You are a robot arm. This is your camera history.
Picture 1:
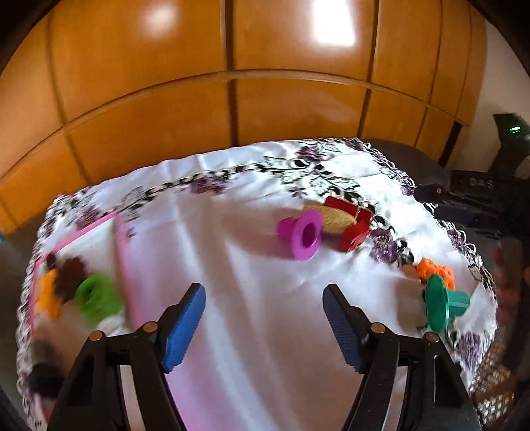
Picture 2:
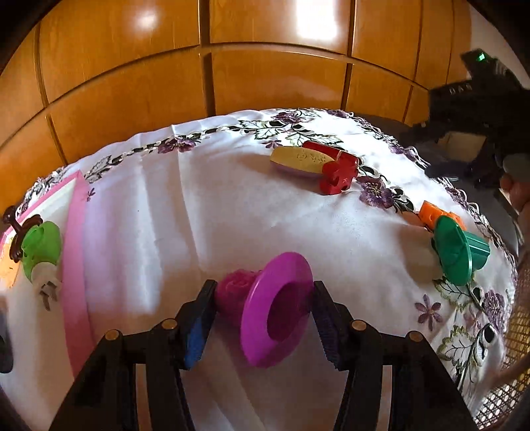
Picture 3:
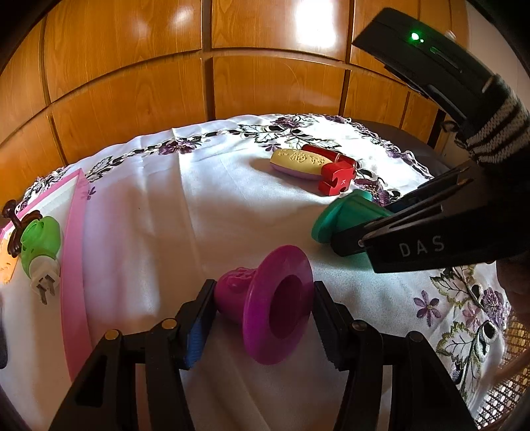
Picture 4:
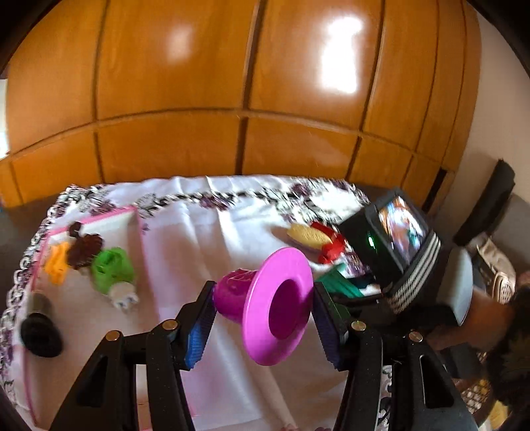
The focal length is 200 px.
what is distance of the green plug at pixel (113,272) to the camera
170 mm
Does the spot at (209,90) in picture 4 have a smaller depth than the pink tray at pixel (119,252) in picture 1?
No
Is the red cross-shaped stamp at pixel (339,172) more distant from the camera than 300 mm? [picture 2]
No
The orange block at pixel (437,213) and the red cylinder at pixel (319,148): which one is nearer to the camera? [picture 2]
The orange block
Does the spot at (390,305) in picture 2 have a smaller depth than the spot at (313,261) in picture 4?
Yes
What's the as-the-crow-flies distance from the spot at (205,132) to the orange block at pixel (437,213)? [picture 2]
335 mm
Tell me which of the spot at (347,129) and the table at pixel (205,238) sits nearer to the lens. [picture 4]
The table at pixel (205,238)
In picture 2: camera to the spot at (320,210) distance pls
178 mm
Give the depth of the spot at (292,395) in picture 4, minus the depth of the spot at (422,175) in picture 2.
-104 mm
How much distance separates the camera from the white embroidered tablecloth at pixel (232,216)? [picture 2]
169 mm
